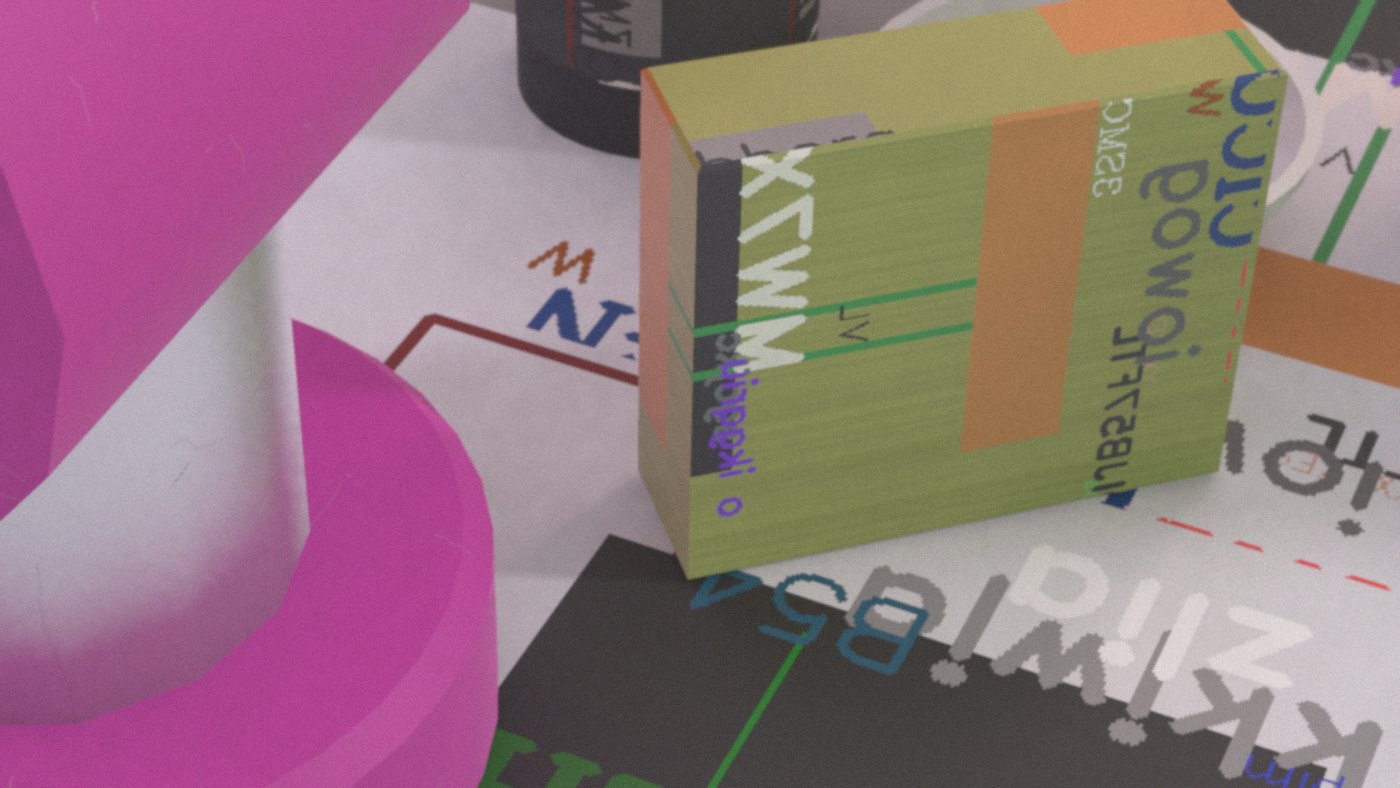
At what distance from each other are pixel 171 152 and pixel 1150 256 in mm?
173

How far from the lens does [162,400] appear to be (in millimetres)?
345

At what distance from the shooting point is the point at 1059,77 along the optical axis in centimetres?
41.1

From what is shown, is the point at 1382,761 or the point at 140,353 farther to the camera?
the point at 1382,761

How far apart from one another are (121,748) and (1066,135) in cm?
15.4

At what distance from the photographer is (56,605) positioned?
355mm

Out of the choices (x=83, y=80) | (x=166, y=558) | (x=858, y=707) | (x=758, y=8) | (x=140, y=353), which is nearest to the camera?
(x=83, y=80)

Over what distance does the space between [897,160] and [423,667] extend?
95 mm

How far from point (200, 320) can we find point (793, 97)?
0.327ft

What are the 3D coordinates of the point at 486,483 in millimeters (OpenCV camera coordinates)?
(-33, 14, 458)

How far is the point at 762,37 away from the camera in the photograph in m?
0.516

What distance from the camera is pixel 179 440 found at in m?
0.351

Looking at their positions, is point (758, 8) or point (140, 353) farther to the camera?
point (758, 8)

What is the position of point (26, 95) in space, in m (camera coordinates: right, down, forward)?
(-0.065, -0.029, 0.284)

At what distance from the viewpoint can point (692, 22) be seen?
0.508 m

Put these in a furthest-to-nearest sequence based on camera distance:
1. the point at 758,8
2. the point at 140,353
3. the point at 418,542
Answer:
the point at 758,8 → the point at 418,542 → the point at 140,353

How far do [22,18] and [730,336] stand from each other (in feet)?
0.485

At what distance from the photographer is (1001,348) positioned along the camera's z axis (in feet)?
1.413

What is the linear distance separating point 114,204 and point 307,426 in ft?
0.393

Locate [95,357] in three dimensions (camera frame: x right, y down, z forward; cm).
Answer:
(-6.2, -0.4, 30.2)

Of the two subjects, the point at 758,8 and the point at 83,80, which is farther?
the point at 758,8

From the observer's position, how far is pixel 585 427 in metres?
0.469

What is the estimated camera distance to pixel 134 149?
0.980 ft
